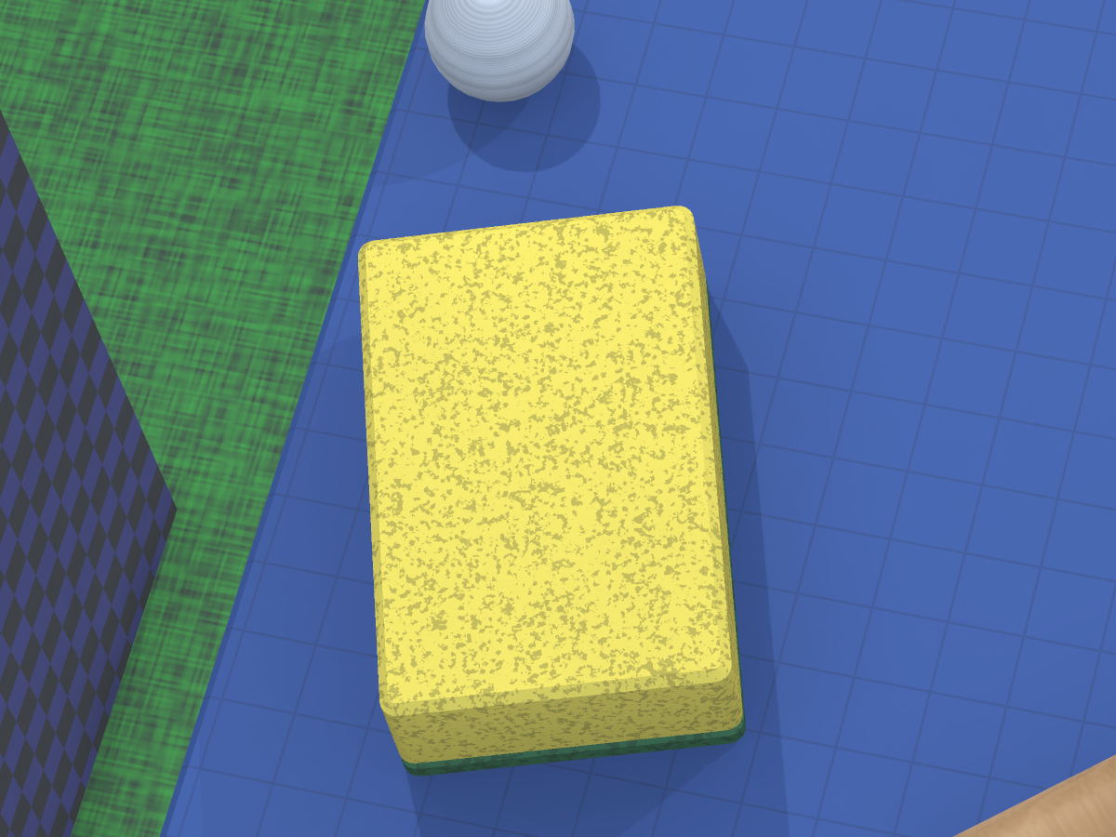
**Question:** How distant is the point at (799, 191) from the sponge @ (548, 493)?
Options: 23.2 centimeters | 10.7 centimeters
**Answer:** 10.7 centimeters

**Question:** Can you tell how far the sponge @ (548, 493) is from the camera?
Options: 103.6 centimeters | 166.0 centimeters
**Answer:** 103.6 centimeters

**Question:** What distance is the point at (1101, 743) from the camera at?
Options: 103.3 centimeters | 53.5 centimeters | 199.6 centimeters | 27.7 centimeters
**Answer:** 103.3 centimeters

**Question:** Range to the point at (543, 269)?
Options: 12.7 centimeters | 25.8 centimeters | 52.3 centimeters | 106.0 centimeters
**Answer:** 106.0 centimeters

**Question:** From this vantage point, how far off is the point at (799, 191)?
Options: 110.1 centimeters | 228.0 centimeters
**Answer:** 110.1 centimeters

